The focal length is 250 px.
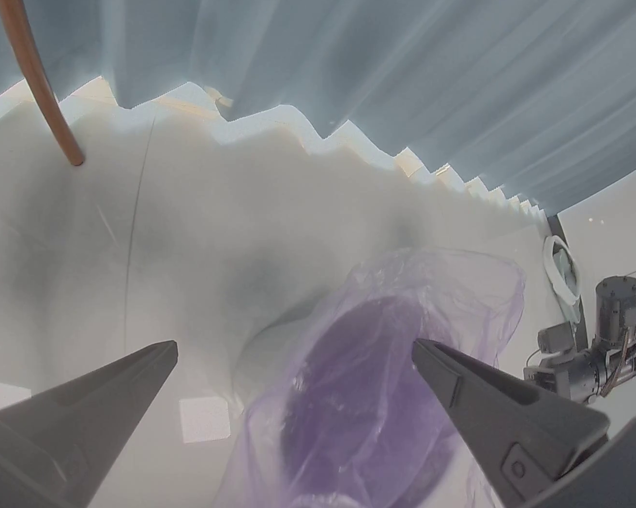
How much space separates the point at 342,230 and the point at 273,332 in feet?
0.84

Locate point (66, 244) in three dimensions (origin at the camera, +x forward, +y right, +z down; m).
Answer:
(0.273, -0.380, -0.003)

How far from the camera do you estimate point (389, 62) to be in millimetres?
354

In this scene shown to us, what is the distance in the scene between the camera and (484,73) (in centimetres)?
37.9

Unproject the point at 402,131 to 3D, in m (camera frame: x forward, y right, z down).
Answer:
(0.574, 0.218, -0.300)

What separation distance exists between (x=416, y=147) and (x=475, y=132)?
0.575 feet

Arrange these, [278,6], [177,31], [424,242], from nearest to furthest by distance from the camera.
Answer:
[278,6] → [177,31] → [424,242]

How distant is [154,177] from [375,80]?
17.52 inches

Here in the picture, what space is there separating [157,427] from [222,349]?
15.4cm

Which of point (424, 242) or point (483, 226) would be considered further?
point (483, 226)

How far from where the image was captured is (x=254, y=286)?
1.352 feet

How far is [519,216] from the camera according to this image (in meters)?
1.16

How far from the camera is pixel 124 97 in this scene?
309 mm

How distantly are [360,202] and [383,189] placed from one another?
0.335 ft

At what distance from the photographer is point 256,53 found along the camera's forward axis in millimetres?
302

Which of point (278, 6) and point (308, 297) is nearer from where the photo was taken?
point (278, 6)

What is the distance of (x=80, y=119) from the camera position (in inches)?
12.26

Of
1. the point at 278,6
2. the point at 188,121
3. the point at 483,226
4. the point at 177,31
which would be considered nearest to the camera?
the point at 278,6

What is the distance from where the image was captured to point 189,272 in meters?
0.37

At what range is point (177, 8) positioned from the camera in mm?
235

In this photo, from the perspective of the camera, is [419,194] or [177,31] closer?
[177,31]

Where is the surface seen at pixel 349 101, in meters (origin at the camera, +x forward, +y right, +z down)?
(0.448, 0.069, -0.302)

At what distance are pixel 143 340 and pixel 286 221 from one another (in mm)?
317
